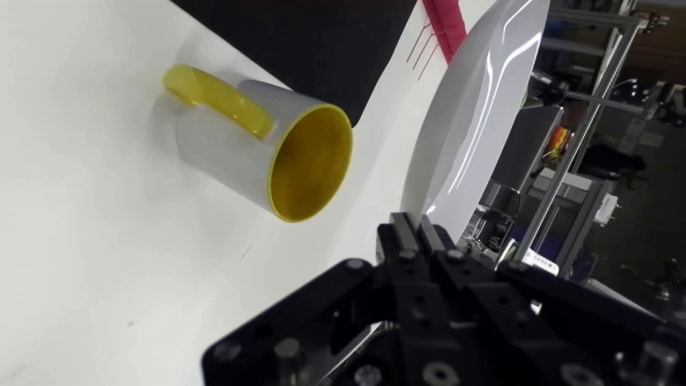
Between the black mat seen at <321, 37> and the white mug seen at <228, 144>, the distance is 6 inches.
The worktop seen at <97, 236> lies at a distance from the spot at pixel <448, 121> of about 9 inches.
The actual distance between the spot at pixel <30, 293> and the spot at pixel <518, 326> is close to 11 inches.
